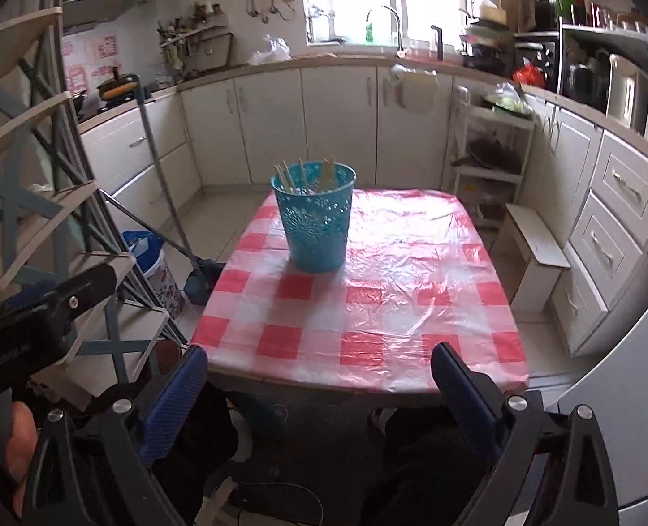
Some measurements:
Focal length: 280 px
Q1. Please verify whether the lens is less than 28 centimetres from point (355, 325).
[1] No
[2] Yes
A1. [1]

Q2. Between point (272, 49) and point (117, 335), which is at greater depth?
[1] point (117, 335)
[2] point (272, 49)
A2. [2]

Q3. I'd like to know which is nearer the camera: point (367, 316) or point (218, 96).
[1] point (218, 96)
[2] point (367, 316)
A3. [2]

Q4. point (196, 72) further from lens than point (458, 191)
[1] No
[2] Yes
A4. [2]

